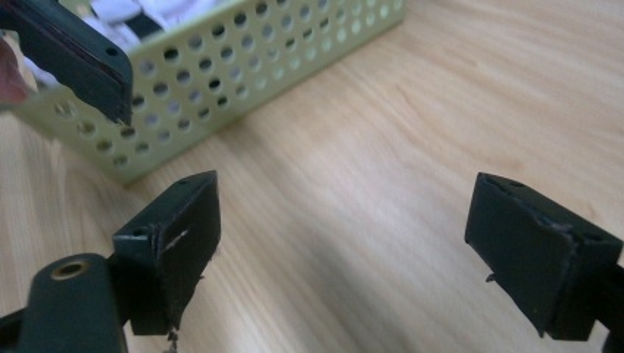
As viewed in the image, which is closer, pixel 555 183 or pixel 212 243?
pixel 212 243

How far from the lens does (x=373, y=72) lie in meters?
0.247

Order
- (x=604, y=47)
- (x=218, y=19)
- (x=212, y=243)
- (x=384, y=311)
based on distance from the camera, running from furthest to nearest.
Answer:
(x=604, y=47) > (x=218, y=19) > (x=384, y=311) > (x=212, y=243)

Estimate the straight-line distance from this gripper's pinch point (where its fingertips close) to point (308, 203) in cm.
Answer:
8.0

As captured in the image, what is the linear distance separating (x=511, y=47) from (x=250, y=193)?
224mm

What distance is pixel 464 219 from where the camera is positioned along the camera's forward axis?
173 millimetres

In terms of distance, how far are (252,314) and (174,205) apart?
4.34 inches

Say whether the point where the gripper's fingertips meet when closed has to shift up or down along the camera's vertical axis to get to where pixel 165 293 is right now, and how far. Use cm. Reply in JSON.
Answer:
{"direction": "down", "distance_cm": 1.7}

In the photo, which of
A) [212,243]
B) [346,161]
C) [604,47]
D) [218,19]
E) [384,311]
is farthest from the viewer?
[604,47]

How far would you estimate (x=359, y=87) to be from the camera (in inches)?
9.47

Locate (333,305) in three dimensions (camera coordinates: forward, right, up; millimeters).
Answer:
(158, 11, -64)

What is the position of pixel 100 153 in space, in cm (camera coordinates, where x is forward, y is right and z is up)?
(18.6, -12.3, 1.3)

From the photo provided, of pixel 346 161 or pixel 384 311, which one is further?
pixel 346 161

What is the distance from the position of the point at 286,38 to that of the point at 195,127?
0.280 feet

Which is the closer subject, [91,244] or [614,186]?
[614,186]

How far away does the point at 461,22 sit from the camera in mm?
269

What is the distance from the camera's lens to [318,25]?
223 mm

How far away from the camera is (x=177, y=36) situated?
0.167 meters

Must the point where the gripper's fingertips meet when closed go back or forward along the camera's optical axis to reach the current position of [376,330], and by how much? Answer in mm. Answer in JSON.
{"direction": "forward", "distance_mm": 37}

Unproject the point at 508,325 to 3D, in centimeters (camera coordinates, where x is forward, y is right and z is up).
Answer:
(14.3, 8.9, -6.7)

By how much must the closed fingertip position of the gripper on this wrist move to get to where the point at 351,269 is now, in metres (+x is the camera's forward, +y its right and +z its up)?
(0.054, 0.012, -0.042)

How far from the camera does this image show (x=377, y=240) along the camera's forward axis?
17.3 centimetres

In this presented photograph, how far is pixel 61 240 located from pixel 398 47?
0.276m

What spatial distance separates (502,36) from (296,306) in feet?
0.838

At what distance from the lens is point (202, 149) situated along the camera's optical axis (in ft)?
0.740

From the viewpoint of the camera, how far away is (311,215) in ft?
0.612

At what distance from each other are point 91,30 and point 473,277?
0.184 m
